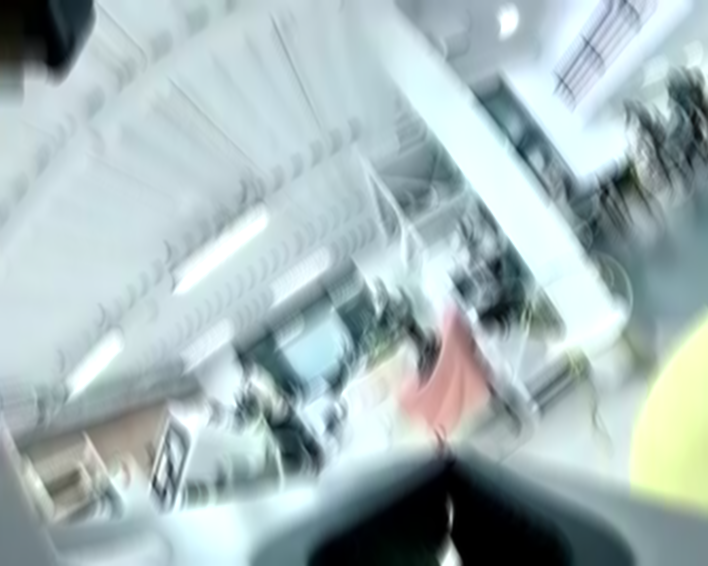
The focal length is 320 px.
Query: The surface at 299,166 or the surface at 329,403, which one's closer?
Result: surface at 299,166
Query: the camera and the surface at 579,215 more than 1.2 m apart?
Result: yes
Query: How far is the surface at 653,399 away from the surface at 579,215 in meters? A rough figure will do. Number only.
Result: 3.6
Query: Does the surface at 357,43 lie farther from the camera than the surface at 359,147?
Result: no
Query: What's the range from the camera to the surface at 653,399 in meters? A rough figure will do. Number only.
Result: 0.3
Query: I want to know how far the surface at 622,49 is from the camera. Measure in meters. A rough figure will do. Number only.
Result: 4.0
